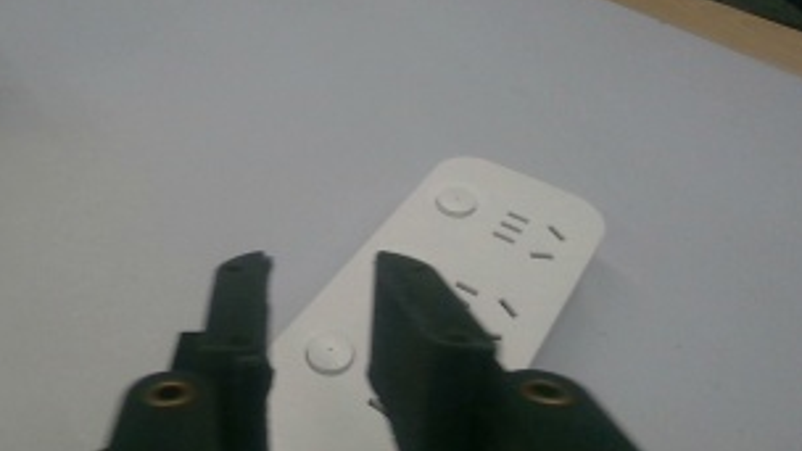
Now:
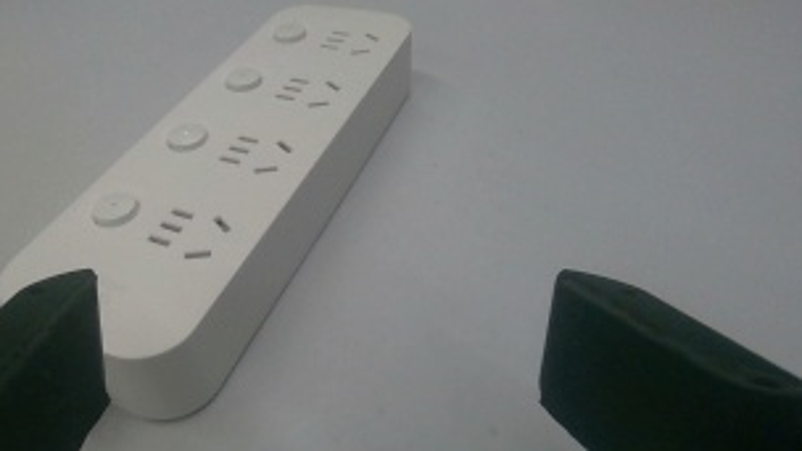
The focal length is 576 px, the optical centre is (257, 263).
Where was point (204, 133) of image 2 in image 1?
[352, 355]
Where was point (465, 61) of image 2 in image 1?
[648, 247]
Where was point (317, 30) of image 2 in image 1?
[490, 205]
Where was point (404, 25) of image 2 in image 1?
[598, 219]
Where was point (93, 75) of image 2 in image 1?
[216, 170]
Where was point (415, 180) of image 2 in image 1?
hidden
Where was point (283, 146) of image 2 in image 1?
hidden
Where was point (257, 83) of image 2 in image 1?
hidden
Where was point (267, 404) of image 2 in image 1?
out of view
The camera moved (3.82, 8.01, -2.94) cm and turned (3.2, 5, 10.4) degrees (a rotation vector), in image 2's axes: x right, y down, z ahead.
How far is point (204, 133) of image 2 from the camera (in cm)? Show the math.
In image 1: (352, 355)
Lens distortion: small
Corrected for the turn = (352, 355) rotated by (-3.2, -5, -10.4) degrees = (320, 373)
Disparity in y = 373 − 133 = 240 px
Pixels from centre = 373 − 263 = 110 px
Depth = (focal length × move down − pixels from centre × move ahead) ÷ disparity = (576 × 8.01 − 110 × (-2.94)) ÷ 240 = (4613.76 − (-323.4)) ÷ 240 = 4937.16 ÷ 240 = 20.6 cm
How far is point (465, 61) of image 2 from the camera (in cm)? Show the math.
In image 1: (648, 247)
Lens distortion: small
Corrected for the turn = (648, 247) rotated by (-3.2, -5, -10.4) degrees = (572, 217)
Disparity in y = 217 − 61 = 156 px
Pixels from centre = 217 − 263 = -46 px
Depth = (focal length × move down − pixels from centre × move ahead) ÷ disparity = (576 × 8.01 − (-46) × (-2.94)) ÷ 156 = (4613.76 − 135.24) ÷ 156 = 4478.52 ÷ 156 = 28.7 cm
